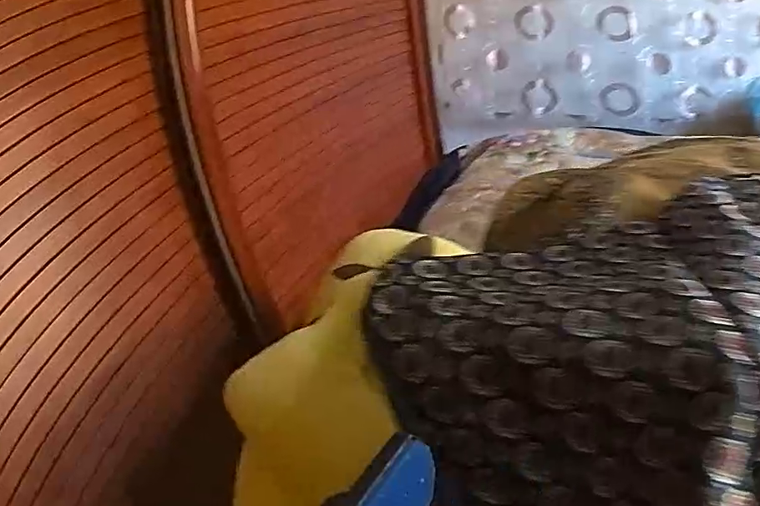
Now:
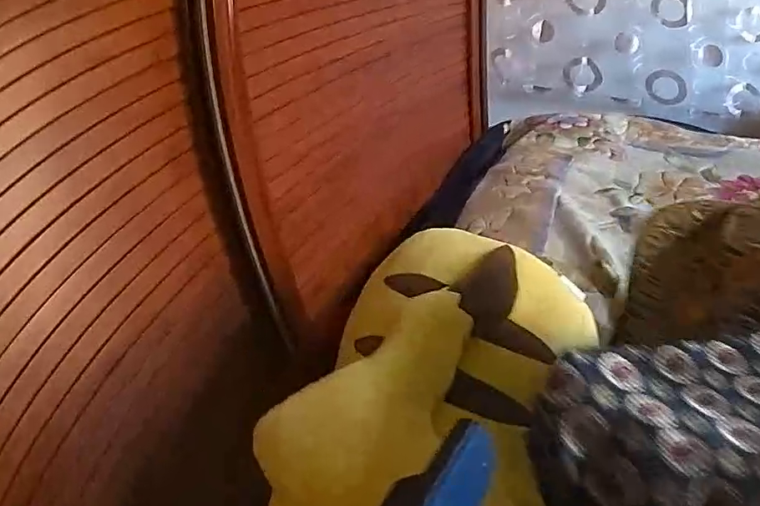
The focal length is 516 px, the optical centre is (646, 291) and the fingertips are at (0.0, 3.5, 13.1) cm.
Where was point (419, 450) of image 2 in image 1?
[351, 402]
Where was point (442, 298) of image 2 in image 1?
[367, 276]
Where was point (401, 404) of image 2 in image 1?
[333, 359]
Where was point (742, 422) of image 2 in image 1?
[508, 298]
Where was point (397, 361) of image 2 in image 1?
[330, 324]
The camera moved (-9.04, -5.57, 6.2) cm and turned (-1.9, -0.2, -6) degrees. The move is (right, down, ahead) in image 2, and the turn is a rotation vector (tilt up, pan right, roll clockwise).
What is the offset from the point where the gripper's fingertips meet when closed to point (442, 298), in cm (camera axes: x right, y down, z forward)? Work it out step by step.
In image 1: (367, 276)
Lens distortion: too large to triangulate
Depth by eye ≈ 34.1 cm
Right of the camera ≈ -14.3 cm
Down from the camera ≈ 0.5 cm
From the fingertips = (right, down, depth) − fingertips = (-14.3, 0.5, 34.1) − (0.0, 3.5, 13.1) = (-14.3, -3.0, 21.0) cm
Is that point where the fingertips would close? no
